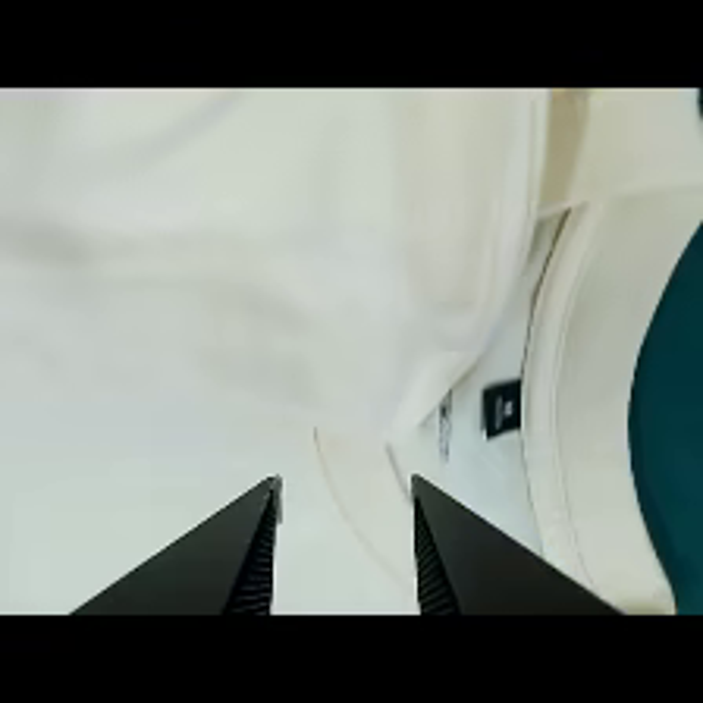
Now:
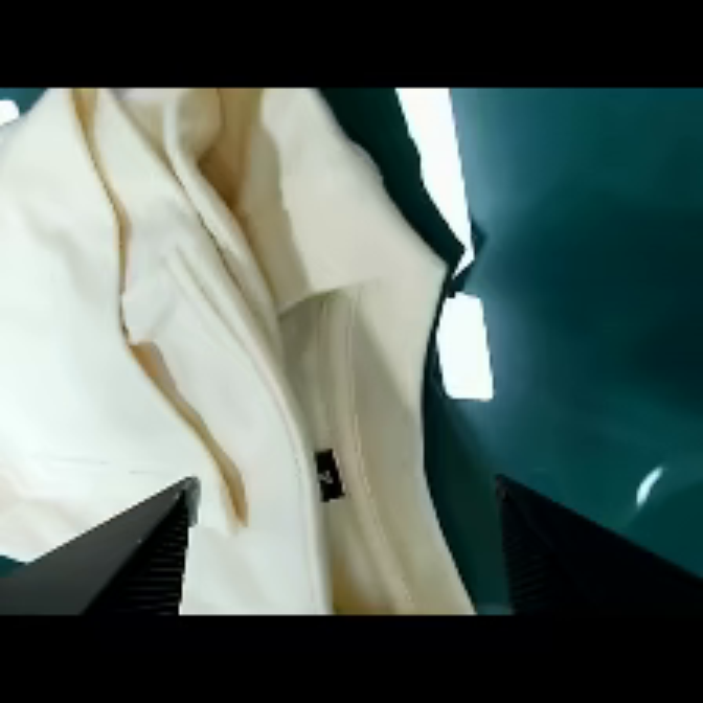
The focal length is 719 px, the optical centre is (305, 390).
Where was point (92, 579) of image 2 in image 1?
on the gripper
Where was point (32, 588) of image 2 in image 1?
on the gripper
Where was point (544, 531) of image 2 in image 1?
on the gripper
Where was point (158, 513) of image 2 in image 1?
on the gripper
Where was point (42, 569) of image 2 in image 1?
on the gripper
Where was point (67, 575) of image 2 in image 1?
on the gripper
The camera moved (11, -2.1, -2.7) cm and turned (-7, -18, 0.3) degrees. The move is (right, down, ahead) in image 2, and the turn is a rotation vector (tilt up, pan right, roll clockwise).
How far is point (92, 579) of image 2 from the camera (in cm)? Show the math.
Same point in image 1: it moves with the camera, so can't triangulate
Estimated depth ≈ 11.6 cm
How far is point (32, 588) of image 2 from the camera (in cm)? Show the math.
Same point in image 1: it moves with the camera, so can't triangulate
Estimated depth ≈ 11.0 cm
